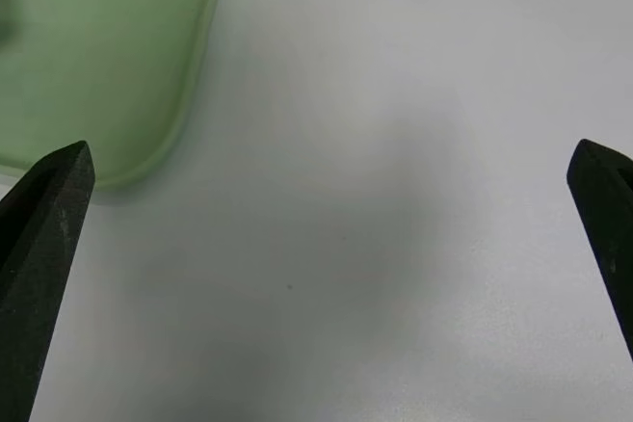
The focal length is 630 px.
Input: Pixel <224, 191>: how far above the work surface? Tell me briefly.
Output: Its height is 0.0 centimetres.
